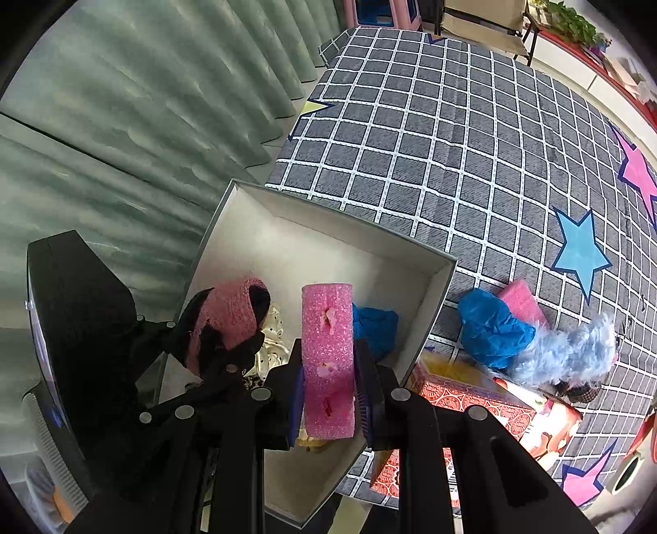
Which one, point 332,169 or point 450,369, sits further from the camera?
point 332,169

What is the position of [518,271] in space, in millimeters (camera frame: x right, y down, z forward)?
(211, -10, 228)

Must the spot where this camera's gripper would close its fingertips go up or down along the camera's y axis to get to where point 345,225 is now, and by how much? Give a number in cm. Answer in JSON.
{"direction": "up", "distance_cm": 8.1}

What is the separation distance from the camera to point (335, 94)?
295 mm

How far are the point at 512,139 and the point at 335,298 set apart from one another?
0.343m

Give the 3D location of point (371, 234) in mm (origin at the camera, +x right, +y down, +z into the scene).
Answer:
(32, -36, 196)

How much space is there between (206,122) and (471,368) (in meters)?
0.879

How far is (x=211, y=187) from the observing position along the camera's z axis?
0.777m

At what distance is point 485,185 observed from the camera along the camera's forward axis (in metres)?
0.243

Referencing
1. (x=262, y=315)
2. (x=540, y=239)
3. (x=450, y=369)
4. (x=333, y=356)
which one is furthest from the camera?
(x=540, y=239)

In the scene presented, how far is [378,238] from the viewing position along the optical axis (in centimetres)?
19.9

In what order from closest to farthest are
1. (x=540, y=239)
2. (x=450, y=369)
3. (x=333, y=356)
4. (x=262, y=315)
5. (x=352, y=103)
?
(x=333, y=356) < (x=262, y=315) < (x=450, y=369) < (x=540, y=239) < (x=352, y=103)

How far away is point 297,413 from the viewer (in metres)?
0.077

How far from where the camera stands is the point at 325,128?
293 millimetres

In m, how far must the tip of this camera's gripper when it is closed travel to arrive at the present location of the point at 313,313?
0.041

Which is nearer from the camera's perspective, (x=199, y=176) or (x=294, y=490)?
(x=294, y=490)

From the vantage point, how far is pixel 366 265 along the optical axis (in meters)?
0.264

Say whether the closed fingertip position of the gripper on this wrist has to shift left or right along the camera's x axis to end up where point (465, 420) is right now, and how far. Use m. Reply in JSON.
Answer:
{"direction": "right", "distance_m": 0.041}

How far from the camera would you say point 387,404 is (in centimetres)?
7.3

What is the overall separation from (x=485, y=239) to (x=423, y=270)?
9.1 cm

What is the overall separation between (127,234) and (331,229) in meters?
0.629

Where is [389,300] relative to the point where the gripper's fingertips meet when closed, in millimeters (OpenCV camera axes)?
(58, -16, 126)

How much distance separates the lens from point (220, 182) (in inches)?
32.75

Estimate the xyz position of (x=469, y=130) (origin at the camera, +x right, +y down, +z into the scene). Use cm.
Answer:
(17.9, -19.3, 24.9)

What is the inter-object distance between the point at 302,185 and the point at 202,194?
0.592m

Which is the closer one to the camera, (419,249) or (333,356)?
(333,356)

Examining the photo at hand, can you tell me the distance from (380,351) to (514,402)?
135 millimetres
